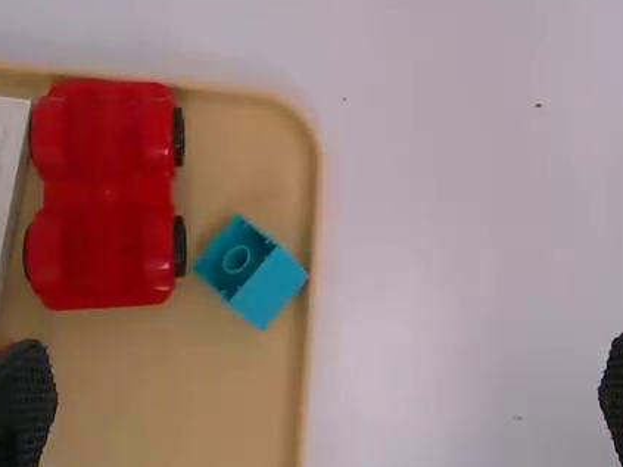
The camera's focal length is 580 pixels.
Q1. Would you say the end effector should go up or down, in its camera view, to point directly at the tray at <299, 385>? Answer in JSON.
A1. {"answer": "down"}

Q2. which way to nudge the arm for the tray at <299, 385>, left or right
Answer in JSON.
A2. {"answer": "left"}

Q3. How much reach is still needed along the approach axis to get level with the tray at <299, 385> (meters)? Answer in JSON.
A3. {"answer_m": 0.121}

